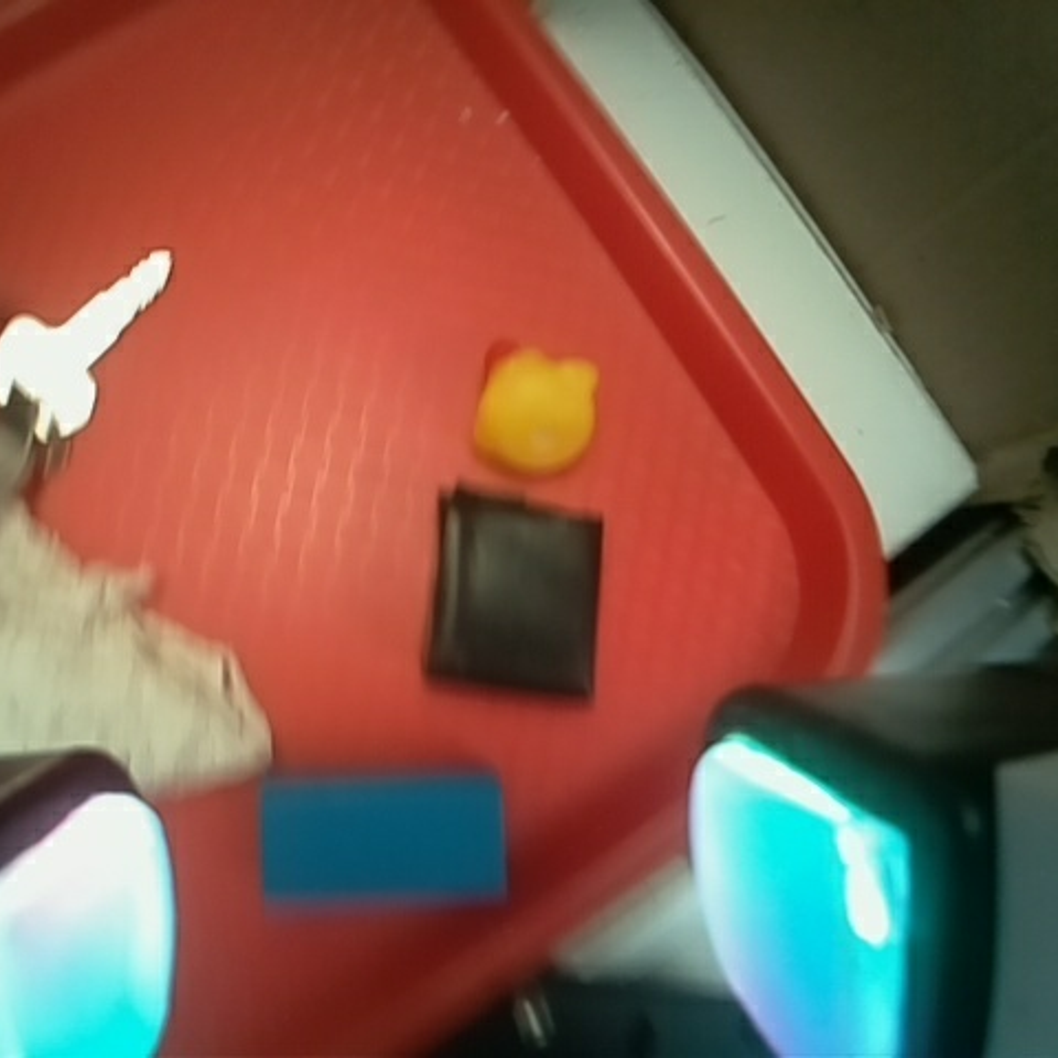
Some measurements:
[INFO] the blue block width, estimated: 0.031 m
[INFO] the blue block length: 0.060 m
[INFO] proximity winner the white cloth seen at (x=31, y=651) vs the red tray: the white cloth
